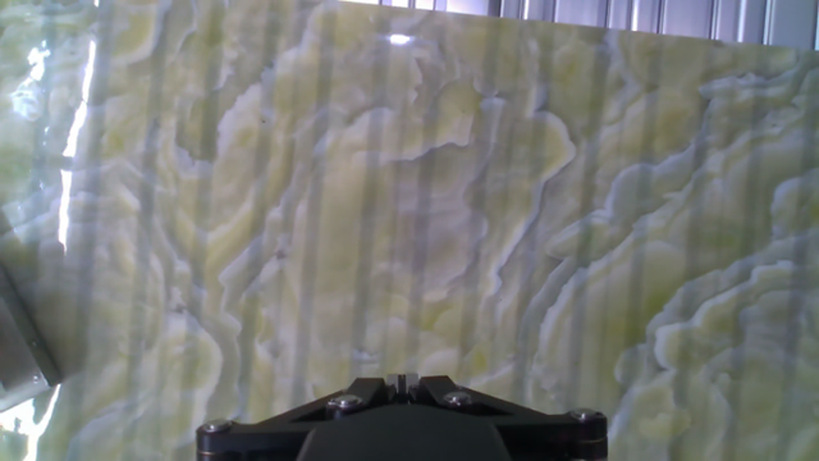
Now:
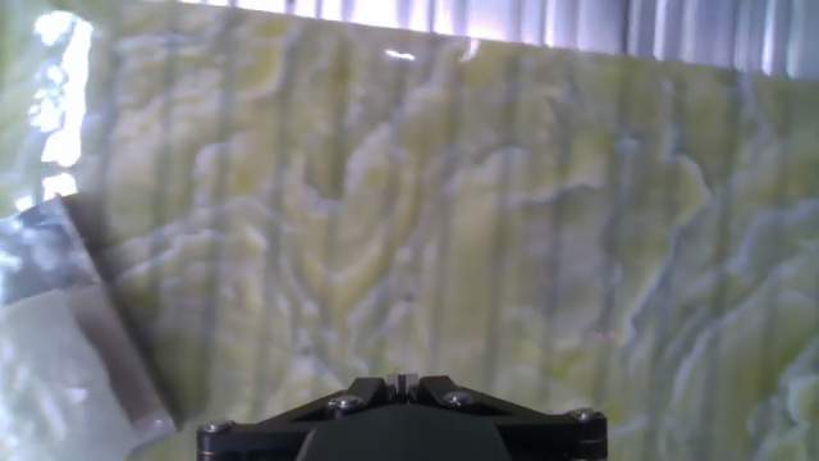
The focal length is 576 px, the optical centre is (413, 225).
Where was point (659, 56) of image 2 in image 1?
[527, 17]
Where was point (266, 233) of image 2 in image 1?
[139, 194]
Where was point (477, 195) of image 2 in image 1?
[347, 154]
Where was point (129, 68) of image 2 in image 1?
[9, 36]
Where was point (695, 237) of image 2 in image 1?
[561, 192]
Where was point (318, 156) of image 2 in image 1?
[190, 118]
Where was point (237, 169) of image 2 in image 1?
[111, 132]
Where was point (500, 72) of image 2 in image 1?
[370, 34]
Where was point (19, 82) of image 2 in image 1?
out of view
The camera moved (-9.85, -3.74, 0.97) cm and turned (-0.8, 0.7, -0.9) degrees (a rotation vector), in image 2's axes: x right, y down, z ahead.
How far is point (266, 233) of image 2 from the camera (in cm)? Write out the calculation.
Match in image 1: (139, 194)
Lens distortion: small
Corrected for the turn = (139, 194) rotated by (0.8, -0.7, 0.9) degrees = (131, 181)
Parallax in x = 131 - 266 = -135 px
Pixels from centre = 131 - 413 = -282 px
Depth = (focal length * move right - pixels from centre * move ahead) / parallax = (576 * (-9.85) - (-282) * 0.97) / (-135) = (-5673.6 - (-273.54)) / (-135) = -5400.06 / (-135) = 40.0 cm
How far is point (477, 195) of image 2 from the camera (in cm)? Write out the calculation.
Match in image 1: (347, 154)
Lens distortion: small
Corrected for the turn = (347, 154) rotated by (0.8, -0.7, 0.9) degrees = (341, 145)
Parallax in x = 341 - 477 = -136 px
Pixels from centre = 341 - 413 = -72 px
Depth = (focal length * move right - pixels from centre * move ahead) / parallax = (576 * (-9.85) - (-72) * 0.97) / (-136) = (-5673.6 - (-69.84)) / (-136) = -5603.76 / (-136) = 41.2 cm
